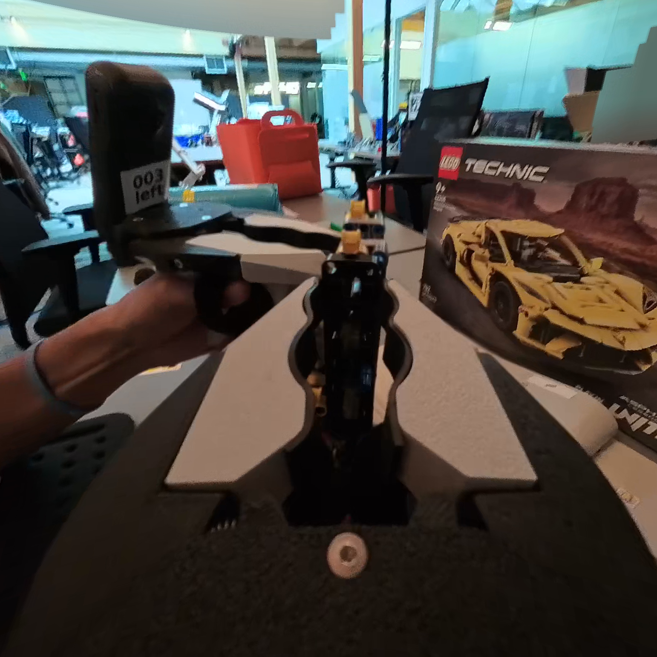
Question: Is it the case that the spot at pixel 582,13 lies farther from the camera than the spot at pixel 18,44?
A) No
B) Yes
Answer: A)

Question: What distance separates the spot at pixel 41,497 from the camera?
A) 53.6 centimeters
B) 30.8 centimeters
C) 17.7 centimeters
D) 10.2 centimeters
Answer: B)

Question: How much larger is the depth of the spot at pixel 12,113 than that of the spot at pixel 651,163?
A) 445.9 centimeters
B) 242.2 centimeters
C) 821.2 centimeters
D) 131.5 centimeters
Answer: A)

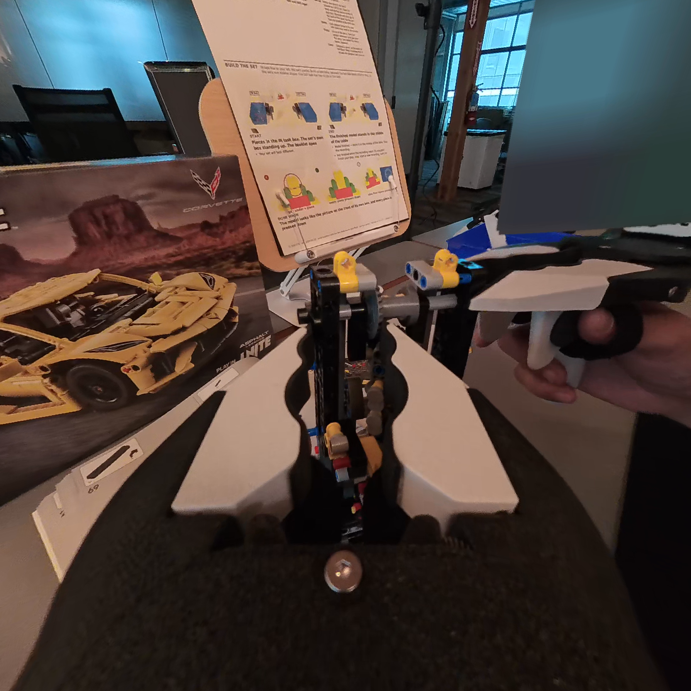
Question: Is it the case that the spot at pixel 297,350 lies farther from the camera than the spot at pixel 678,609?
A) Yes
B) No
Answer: B)

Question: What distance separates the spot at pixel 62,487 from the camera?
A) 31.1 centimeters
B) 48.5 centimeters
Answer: A)

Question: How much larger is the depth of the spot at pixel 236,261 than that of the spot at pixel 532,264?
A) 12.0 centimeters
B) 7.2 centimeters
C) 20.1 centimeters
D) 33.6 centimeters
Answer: C)

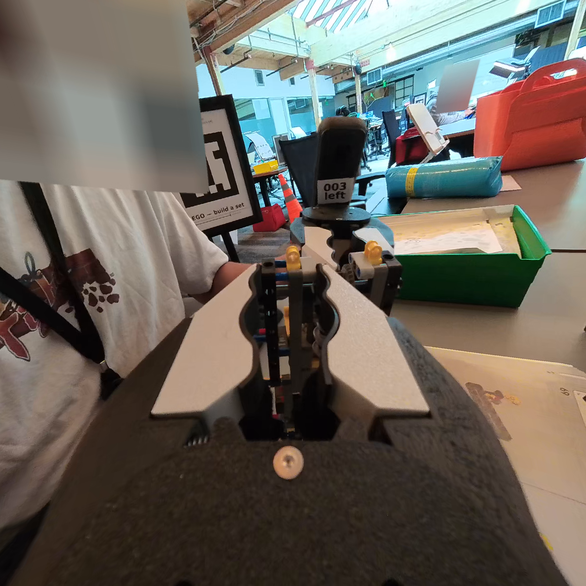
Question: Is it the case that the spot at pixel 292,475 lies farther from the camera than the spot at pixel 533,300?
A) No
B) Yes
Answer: A)

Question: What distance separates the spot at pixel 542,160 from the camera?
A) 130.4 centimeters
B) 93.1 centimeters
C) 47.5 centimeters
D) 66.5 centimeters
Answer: B)

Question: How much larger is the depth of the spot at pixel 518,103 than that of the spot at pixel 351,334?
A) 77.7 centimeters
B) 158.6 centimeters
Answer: A)

